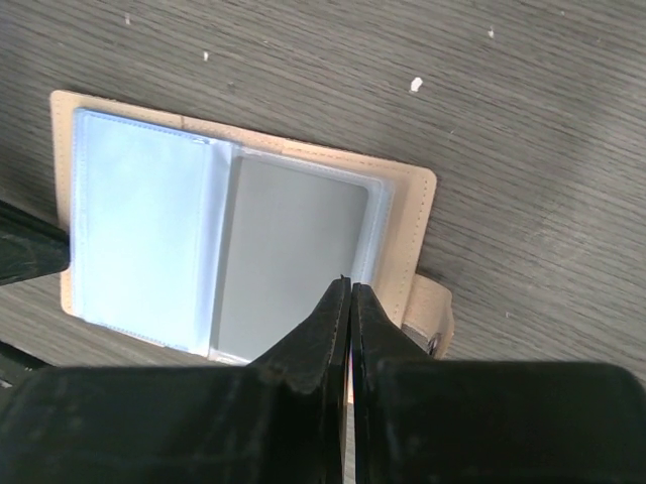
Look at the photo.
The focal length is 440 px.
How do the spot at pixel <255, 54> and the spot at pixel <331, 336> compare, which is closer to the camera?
The spot at pixel <331, 336> is closer.
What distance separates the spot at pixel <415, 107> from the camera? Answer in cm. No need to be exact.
Around 15 cm.
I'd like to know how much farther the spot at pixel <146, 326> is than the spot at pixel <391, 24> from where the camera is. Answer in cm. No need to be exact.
It's 5 cm deeper.
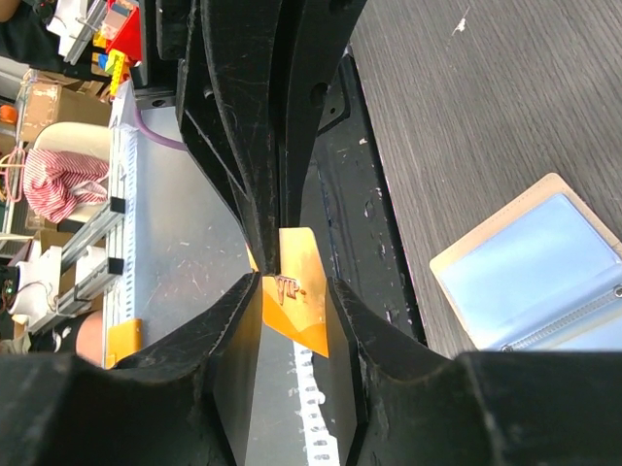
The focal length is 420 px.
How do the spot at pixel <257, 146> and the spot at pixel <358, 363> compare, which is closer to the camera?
The spot at pixel <358, 363> is closer.
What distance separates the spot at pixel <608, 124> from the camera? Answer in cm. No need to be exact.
Around 26 cm.
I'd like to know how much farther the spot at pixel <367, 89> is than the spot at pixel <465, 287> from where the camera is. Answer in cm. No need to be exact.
It's 11 cm deeper.
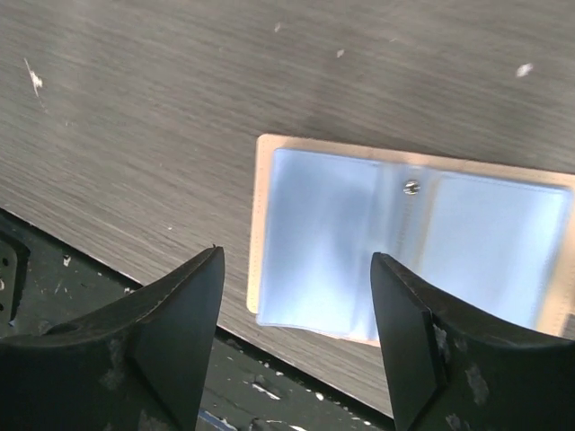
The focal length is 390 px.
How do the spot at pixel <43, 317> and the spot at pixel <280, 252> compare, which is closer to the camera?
The spot at pixel <280, 252> is closer.
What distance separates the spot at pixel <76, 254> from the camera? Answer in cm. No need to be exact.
Around 27 cm.
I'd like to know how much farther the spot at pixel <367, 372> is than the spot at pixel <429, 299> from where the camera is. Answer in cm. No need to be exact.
It's 12 cm deeper.
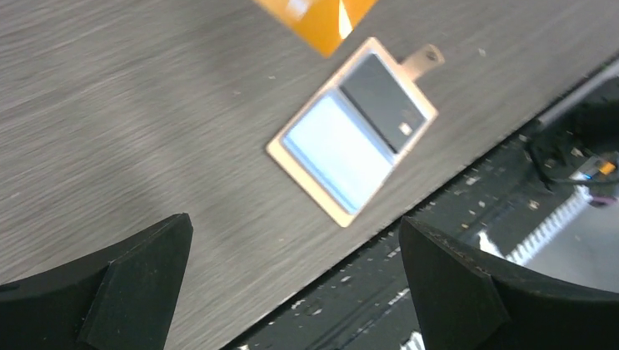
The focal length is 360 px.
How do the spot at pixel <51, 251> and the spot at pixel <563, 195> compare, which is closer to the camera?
The spot at pixel <51, 251> is closer.
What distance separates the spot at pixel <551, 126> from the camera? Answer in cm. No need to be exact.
Around 43 cm.
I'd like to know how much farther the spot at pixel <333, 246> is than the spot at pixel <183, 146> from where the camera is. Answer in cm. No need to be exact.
It's 4 cm deeper.
